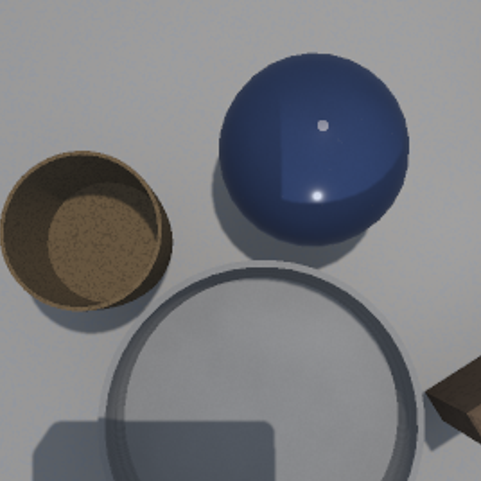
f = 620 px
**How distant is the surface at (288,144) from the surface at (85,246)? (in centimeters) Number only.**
8.6

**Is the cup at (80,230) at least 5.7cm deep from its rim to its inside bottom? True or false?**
False

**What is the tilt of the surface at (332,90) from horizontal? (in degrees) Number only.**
22

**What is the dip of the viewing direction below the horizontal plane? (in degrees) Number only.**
84

